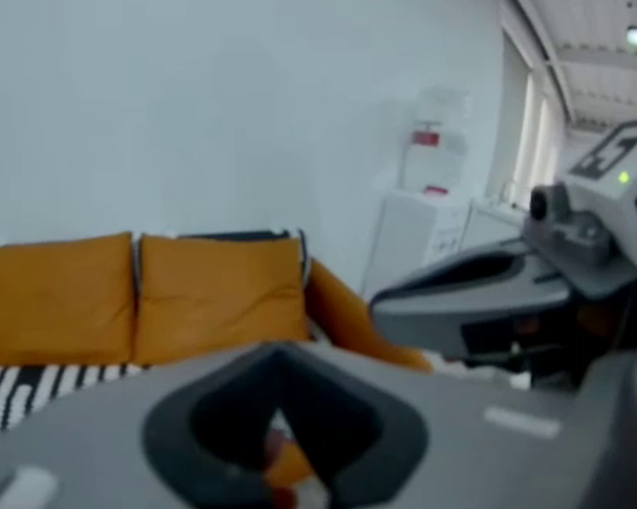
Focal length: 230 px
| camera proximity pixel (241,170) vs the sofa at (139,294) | sofa at (139,294) |
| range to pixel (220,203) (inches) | 27.4 |
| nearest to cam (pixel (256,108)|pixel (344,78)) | pixel (256,108) |
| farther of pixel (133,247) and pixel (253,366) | pixel (133,247) |
